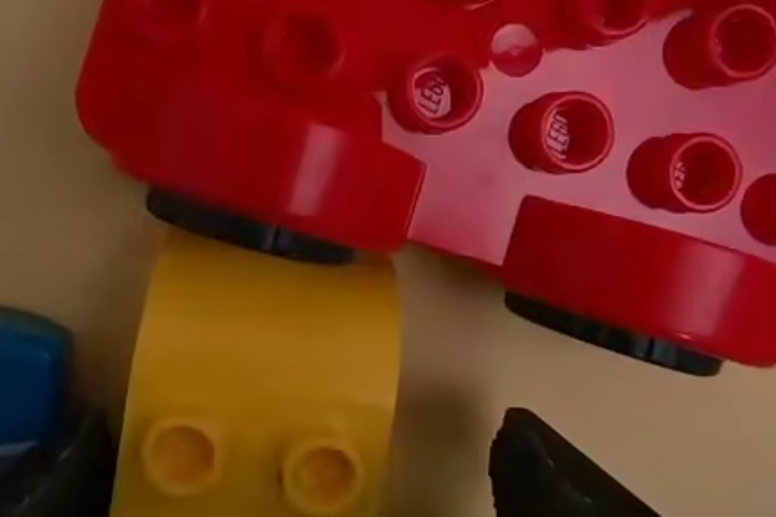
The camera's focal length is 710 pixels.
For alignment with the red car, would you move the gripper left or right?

right

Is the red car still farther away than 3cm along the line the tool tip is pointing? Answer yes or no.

No

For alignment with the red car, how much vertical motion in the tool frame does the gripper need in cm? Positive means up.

5.1

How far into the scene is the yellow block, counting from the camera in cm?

7.9

